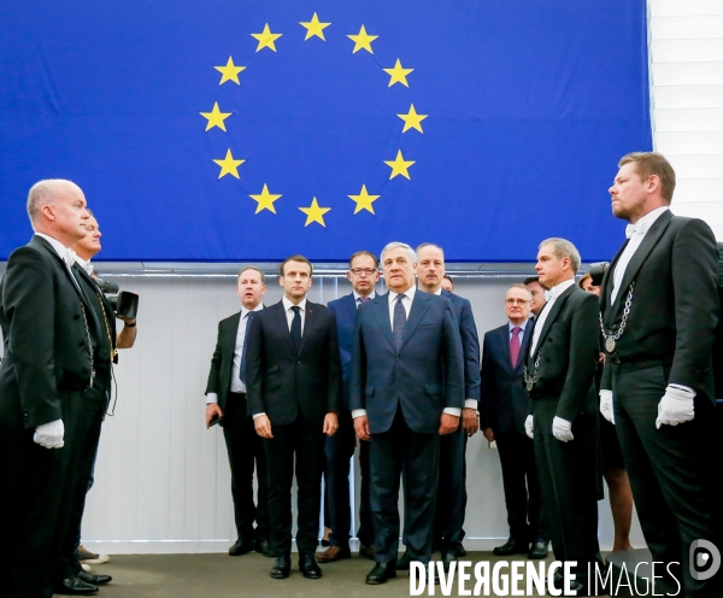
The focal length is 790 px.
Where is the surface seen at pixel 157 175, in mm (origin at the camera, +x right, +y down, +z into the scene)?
(-1376, -832, 5305)

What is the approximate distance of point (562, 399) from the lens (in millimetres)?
3545

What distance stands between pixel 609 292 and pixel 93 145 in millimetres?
3655

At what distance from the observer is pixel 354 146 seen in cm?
540

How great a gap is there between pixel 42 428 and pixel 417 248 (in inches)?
115

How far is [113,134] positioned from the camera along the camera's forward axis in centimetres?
532

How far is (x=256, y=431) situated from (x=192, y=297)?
4.26ft

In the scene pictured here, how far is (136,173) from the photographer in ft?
17.4

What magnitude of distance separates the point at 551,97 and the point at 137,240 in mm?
3002

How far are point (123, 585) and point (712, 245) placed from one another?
326cm

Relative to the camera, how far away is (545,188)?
5406 millimetres

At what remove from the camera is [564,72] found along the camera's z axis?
18.2 ft

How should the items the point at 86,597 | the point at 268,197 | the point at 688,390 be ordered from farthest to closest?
the point at 268,197 → the point at 86,597 → the point at 688,390

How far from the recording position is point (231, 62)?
5453 mm

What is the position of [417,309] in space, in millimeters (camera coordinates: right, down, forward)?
(299, 55, 4199)

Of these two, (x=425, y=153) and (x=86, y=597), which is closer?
(x=86, y=597)

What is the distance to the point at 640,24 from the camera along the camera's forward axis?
558cm

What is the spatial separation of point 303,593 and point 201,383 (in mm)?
2047

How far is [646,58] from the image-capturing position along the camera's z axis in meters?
5.54

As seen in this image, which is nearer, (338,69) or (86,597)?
(86,597)

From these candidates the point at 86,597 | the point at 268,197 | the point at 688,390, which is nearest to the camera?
the point at 688,390

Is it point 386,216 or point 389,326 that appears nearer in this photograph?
point 389,326

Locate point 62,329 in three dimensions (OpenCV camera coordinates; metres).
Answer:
(-1.10, 0.11, 2.90)
